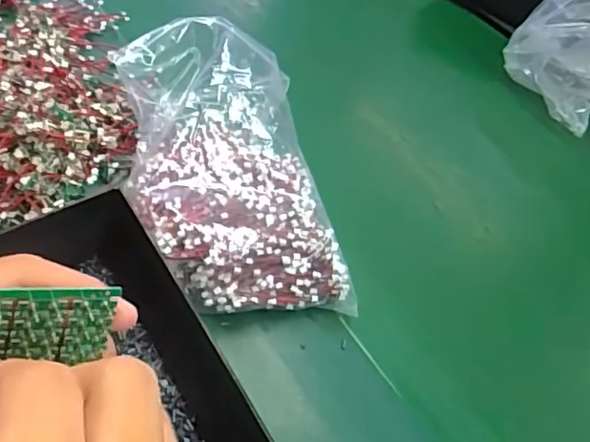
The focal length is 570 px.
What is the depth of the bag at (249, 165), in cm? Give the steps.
Endpoints: (173, 20), (264, 309)
Physical span ≈ 21.6 cm
Span in pixels = √((264 − 173)² + (309 − 20)²) = 303 px
Distance = focal length × physical span / span in pixels = 570 × 21.6 / 303 = 40.6 cm
